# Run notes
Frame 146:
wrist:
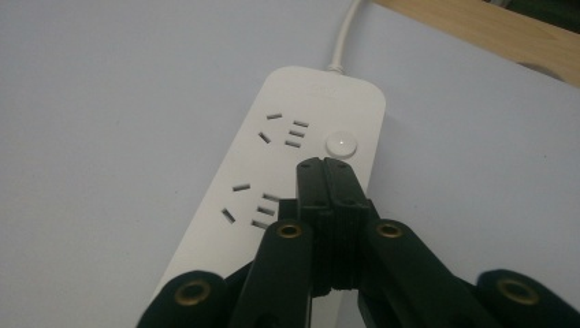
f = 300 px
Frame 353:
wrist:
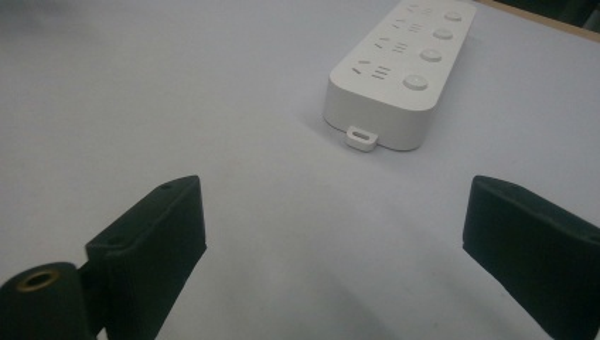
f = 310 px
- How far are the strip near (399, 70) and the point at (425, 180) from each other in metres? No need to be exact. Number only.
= 0.07
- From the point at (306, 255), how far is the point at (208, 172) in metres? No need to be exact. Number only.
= 0.07
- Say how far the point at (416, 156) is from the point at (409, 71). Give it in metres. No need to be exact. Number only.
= 0.06
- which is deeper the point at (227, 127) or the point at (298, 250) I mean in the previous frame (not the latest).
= point at (227, 127)
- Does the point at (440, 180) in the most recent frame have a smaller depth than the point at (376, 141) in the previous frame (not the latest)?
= No
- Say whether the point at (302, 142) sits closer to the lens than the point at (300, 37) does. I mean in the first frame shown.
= Yes
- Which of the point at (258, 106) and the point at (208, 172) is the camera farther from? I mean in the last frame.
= point at (258, 106)
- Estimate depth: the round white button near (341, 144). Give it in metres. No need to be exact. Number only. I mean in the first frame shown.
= 0.14
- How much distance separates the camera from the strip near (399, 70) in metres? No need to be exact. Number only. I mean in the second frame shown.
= 0.20
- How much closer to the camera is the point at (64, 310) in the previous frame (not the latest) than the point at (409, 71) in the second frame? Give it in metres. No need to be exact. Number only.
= 0.06
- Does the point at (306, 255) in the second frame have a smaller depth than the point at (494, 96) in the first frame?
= Yes
